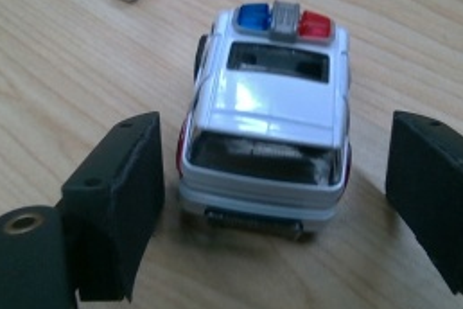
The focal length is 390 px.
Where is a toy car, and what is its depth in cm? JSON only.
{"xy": [264, 157], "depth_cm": 7.8}
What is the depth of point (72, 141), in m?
0.114
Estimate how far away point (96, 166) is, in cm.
6.9
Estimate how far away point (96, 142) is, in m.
0.114
